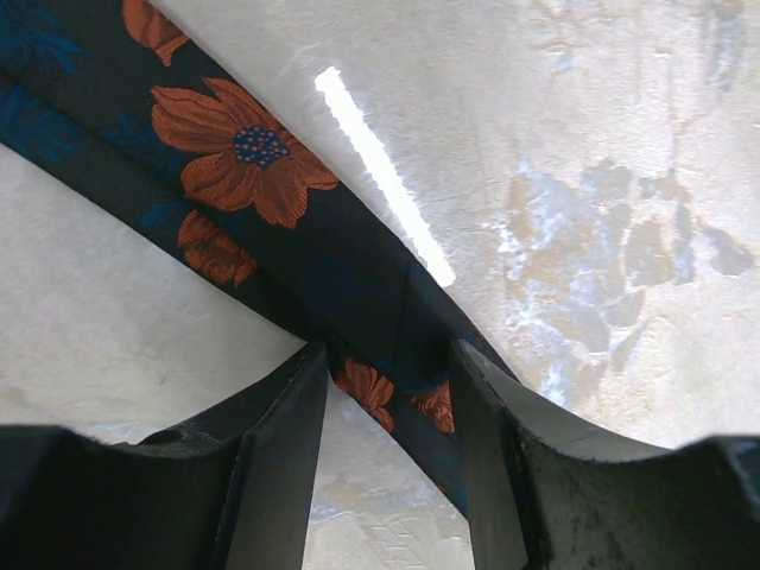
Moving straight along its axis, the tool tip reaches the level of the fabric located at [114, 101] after 19 mm.
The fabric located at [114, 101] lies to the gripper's left.
